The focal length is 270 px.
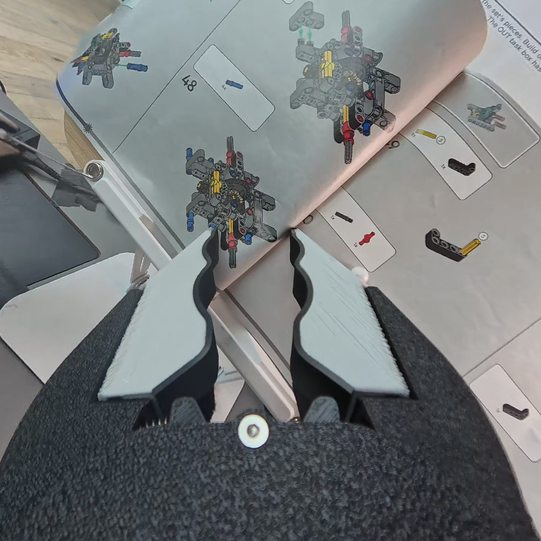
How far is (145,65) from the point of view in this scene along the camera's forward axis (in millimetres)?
153

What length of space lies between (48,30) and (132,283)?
2695mm

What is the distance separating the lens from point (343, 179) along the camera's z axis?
14.3 cm

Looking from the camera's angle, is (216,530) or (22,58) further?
(22,58)

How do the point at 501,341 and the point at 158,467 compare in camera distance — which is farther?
the point at 501,341

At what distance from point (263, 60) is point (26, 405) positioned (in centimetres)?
28.8

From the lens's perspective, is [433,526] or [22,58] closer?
[433,526]

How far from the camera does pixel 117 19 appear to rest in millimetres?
159

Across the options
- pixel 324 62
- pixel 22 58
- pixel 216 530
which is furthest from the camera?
pixel 22 58

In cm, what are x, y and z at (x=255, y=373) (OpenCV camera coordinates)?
(-0.9, 5.5, 15.0)

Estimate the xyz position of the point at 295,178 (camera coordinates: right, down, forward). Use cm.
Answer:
(1.3, -5.0, 14.1)

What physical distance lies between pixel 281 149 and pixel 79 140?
0.135 metres

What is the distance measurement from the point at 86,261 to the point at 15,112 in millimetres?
254

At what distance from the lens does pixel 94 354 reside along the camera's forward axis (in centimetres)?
6.9

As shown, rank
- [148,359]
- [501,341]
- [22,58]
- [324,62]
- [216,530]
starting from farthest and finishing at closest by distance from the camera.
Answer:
[22,58], [501,341], [324,62], [148,359], [216,530]

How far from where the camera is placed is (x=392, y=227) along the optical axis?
0.473 ft

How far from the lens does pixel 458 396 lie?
66 mm

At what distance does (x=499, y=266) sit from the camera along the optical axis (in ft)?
0.479

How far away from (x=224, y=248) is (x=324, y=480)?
0.383ft

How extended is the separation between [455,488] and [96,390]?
0.245 feet

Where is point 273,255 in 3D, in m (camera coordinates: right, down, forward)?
(0.001, -0.010, 0.150)

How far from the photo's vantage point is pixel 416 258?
145 millimetres

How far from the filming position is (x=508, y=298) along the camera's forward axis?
149 mm
